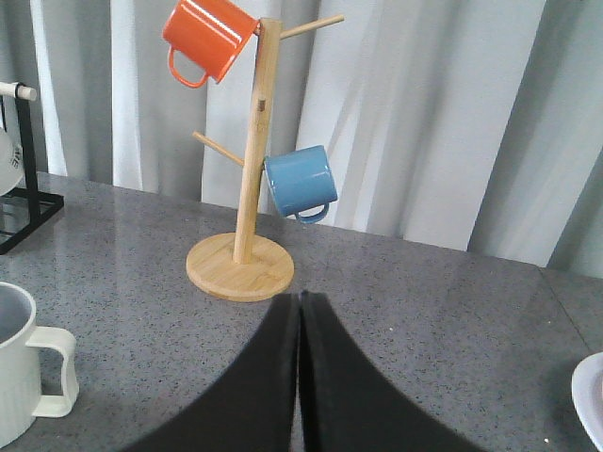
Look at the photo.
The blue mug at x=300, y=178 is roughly 6.8 cm across.
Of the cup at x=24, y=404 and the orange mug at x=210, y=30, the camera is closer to the cup.
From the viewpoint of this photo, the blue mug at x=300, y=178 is 48.9 cm away.
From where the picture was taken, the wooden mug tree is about 55.6 cm away.
